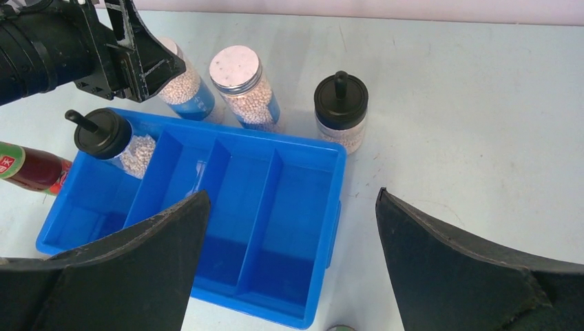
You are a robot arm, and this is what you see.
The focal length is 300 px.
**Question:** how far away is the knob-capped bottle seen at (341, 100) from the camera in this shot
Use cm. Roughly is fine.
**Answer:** about 33 cm

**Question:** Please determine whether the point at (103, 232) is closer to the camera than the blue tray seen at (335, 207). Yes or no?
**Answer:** no

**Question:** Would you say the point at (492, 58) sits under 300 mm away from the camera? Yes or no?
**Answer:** no

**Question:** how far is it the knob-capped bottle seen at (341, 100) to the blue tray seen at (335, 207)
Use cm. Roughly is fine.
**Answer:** about 12 cm

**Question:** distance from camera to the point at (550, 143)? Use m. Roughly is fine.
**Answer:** about 0.39 m

